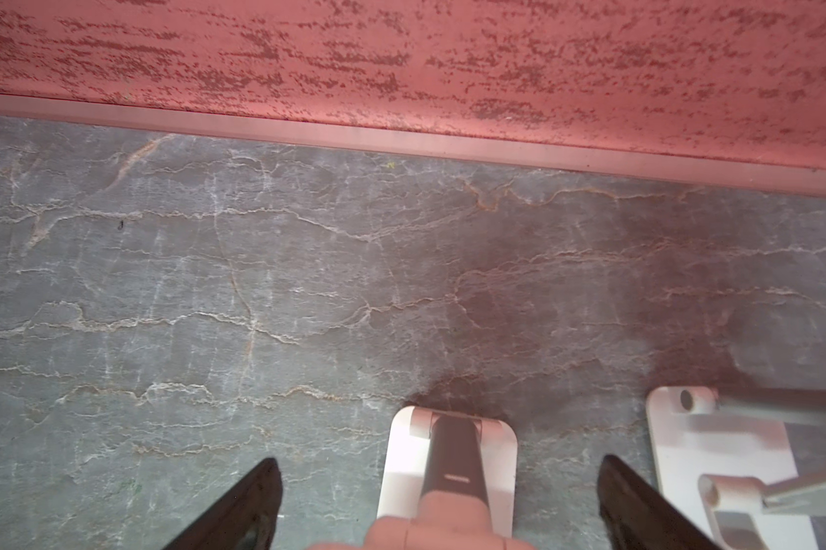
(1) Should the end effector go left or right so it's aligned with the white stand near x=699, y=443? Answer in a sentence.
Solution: Horizontally, the white stand near x=699, y=443 is offset from the gripper to the right.
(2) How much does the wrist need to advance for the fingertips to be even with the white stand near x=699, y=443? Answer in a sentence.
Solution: Along the tool axis, the white stand near x=699, y=443 sits beyond the tool tip by 5.7 cm.
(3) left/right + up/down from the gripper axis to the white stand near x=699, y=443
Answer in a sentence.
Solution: To center the white stand near x=699, y=443 on the tool axis, the gripper moves 13.3 cm to the right and 5.2 cm down.
